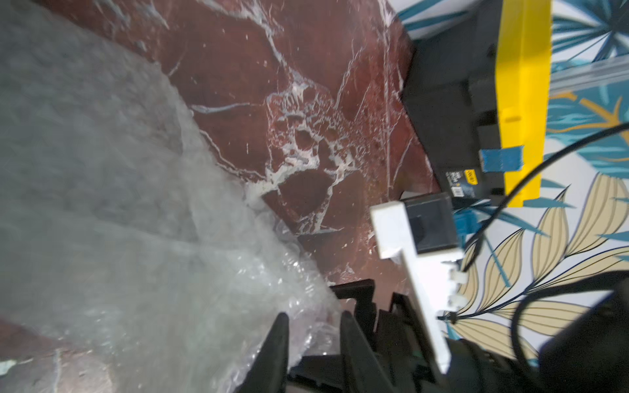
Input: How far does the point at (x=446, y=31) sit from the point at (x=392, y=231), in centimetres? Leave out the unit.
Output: 42.8
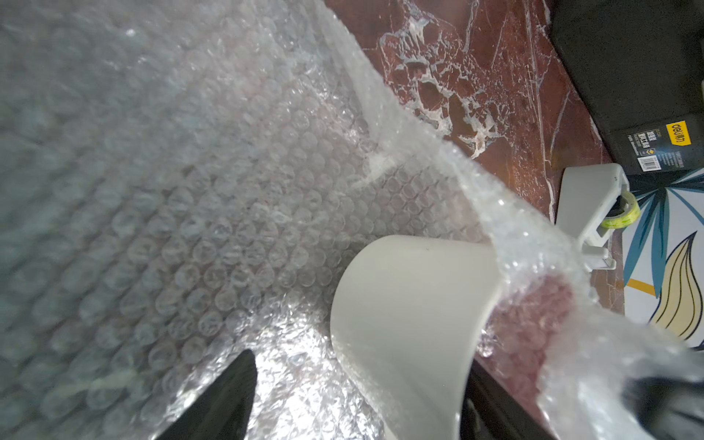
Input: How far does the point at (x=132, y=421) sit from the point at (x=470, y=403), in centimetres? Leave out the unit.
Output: 12.3
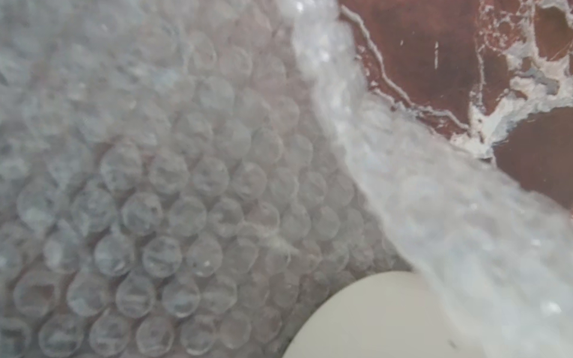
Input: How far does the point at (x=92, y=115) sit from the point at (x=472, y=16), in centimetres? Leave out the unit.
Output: 13.0
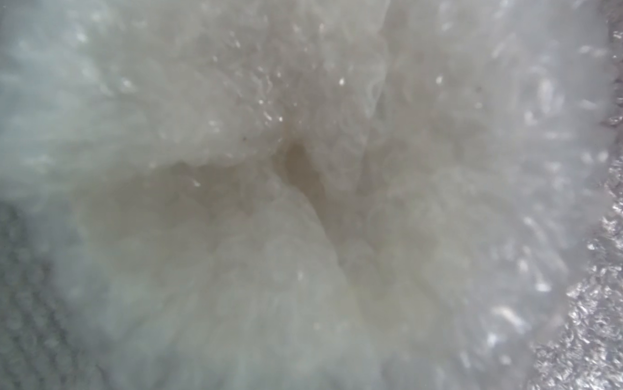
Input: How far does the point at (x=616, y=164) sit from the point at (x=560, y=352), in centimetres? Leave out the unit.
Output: 7.1
